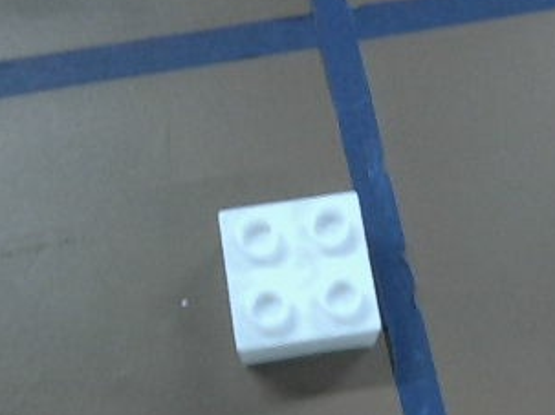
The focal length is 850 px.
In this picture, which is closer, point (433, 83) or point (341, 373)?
point (341, 373)

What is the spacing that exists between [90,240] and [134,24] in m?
0.060

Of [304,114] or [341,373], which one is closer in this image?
[341,373]

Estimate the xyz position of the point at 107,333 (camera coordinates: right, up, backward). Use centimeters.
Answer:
(-4.1, -3.0, -20.3)

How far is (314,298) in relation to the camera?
0.185 metres

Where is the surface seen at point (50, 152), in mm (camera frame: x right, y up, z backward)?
(-57, 13, -219)

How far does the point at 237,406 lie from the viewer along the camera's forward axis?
197 mm

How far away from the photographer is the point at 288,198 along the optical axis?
8.46 inches

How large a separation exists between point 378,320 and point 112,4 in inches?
4.45

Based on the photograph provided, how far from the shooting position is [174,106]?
0.733ft

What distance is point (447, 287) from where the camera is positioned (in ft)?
0.678

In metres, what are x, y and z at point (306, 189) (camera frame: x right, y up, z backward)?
(0.007, 0.005, -0.216)

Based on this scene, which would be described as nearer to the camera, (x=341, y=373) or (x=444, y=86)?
(x=341, y=373)

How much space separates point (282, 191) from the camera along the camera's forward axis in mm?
216

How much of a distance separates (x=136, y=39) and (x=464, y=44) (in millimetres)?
86

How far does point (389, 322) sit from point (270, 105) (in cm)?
6.4

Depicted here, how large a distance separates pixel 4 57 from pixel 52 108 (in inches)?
0.76

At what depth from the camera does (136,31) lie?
0.231 m

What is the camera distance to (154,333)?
203mm

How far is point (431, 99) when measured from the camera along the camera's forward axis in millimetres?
224

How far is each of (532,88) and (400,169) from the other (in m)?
0.042
